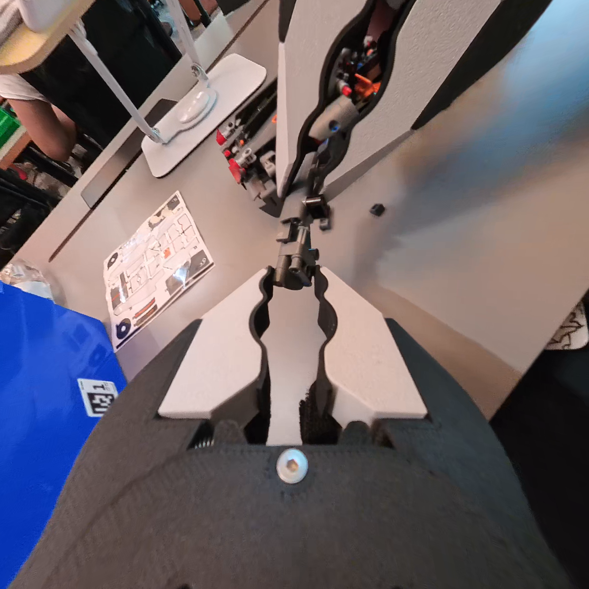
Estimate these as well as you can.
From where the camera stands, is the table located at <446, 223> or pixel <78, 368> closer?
the table located at <446, 223>
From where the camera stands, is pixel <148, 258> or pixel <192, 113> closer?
pixel <148, 258>
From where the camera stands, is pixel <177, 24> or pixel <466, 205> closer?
pixel <466, 205>
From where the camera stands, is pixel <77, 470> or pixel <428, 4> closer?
pixel <77, 470>
